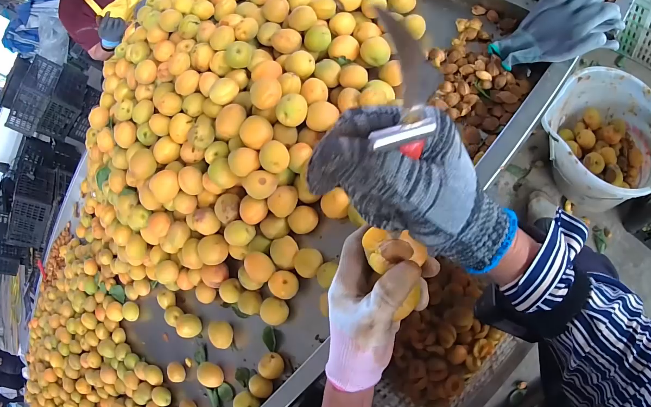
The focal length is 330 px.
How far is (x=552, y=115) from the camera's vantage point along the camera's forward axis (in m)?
0.52

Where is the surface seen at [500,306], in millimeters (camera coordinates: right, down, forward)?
(146, 85, 242)

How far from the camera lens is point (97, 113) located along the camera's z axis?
1.747ft

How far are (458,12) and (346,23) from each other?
0.19m

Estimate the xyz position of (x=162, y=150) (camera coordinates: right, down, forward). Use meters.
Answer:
(-0.279, -0.094, 0.519)

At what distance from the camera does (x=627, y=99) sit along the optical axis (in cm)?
46.2

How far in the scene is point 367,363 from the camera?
24.3 cm

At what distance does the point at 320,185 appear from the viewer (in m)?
0.17

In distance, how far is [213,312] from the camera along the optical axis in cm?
55.9

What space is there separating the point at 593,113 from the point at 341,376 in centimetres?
75.7

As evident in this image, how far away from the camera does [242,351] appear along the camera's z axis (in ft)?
1.68

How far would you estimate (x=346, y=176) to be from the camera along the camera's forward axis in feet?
0.53

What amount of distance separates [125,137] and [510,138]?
0.62m

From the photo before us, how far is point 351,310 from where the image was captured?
256 mm

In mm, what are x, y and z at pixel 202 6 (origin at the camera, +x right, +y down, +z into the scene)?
(-226, -357, 497)

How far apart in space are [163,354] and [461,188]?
68.5cm
